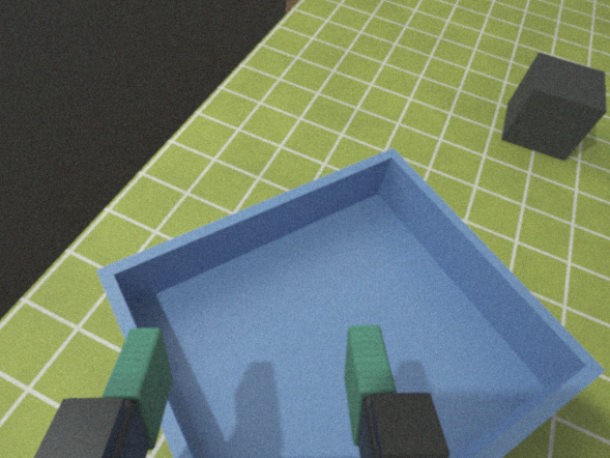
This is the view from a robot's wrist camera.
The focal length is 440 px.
**Question:** Camera-to-tray at (296, 304) range? Roughly is fine. Tell me briefly.
**Answer:** Depth: 23 centimetres.

**Question:** What's the distance from my viewpoint to the cube at (555, 106)? Roughly is fine. Tell me briefly.
**Answer:** I'd say 29 centimetres.

**Question:** quick q: the point at (356, 75) under 61 centimetres from the cam? (Y/N)
**Answer:** Y

**Question:** Find the distance between the cube at (555, 106) and the tray at (296, 304). Roughly is fine. Tell me briefly.
**Answer:** approx 22 centimetres

**Question:** Depth reading at the point at (52, 138)? Roughly is fine. Tell me briefly.
**Answer:** Looks like 67 centimetres.

**Question:** I need to know which is nearer the camera, the point at (455, 256) or the point at (8, 47). Tell me briefly.
**Answer:** Looks like the point at (455, 256).

